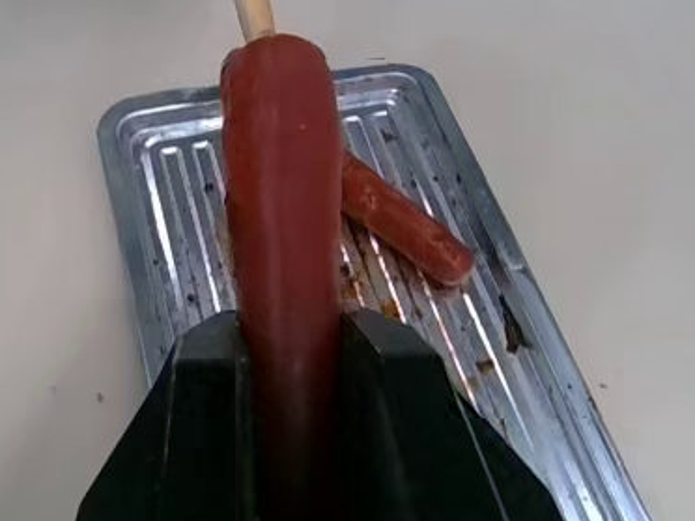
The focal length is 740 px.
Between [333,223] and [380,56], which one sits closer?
[333,223]

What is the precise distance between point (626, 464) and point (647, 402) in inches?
0.92

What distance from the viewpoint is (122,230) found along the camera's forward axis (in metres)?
0.258

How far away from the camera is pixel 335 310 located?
92 millimetres

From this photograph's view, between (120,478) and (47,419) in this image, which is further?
(47,419)

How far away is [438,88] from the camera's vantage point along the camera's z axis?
12.05 inches

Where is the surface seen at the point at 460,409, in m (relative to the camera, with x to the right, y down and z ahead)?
(0.010, 0.014, 0.072)

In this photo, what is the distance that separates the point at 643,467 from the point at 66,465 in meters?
0.186

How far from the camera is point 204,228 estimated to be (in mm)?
269

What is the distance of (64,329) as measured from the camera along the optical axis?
0.251 m

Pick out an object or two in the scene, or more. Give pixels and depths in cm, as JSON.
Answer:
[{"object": "sausage", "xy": [284, 234], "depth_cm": 9.1}]

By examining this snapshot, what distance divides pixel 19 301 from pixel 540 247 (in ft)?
0.626

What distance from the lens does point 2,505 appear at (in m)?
0.224

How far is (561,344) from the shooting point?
0.852ft

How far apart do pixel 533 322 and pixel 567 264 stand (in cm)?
3.1

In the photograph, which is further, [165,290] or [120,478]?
[165,290]

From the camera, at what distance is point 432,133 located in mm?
298

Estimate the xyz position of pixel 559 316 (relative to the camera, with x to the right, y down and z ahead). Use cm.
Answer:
(7.3, 2.0, 27.0)
